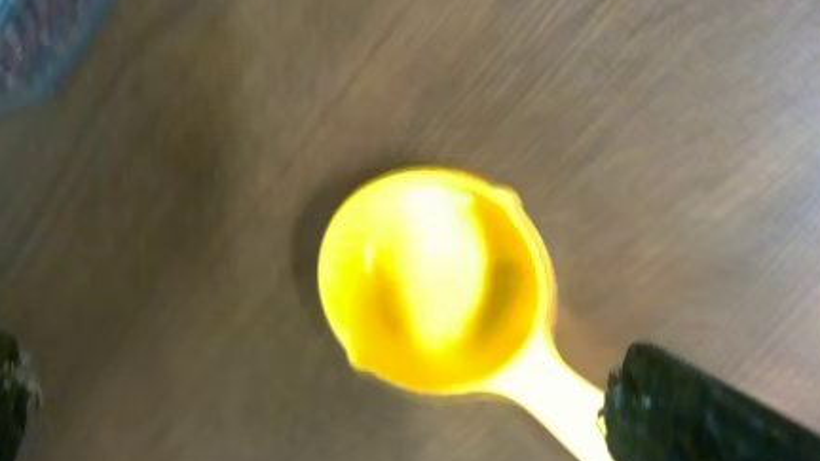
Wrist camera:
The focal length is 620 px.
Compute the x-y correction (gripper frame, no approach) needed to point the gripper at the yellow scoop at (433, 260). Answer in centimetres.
3.5 centimetres to the right, 4.8 centimetres down.

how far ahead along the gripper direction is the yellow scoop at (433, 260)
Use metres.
Roughly 0.096 metres.

